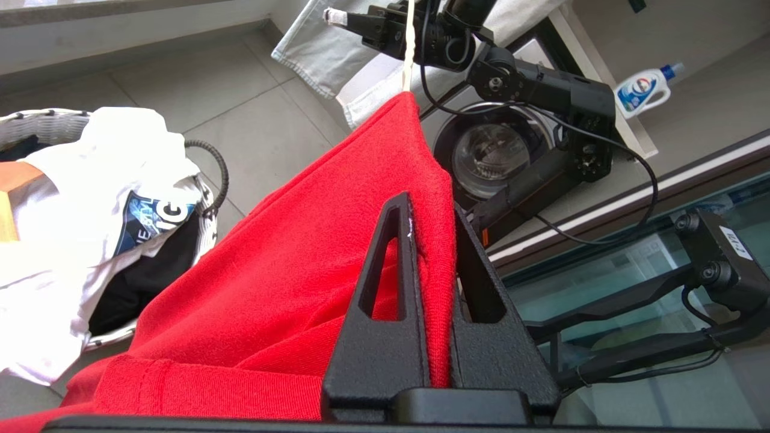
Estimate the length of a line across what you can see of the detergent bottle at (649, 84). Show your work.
Physical size ≈ 14.9 cm
Edge pixels: (643, 71), (659, 105)
Size in pixels = sqrt((659 - 643)^2 + (105 - 71)^2) = 38 px
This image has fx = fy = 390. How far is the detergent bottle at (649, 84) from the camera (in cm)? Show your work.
Depth = focal length * physical size / size in pixels = 390 * 14.9 / 38 = 152.9 cm
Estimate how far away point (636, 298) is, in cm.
38.0
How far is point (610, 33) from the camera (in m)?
1.75
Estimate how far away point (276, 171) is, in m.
1.32
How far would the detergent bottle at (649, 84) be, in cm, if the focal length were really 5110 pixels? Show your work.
Depth = focal length * physical size / size in pixels = 5110 * 14.9 / 38 = 2003.7 cm
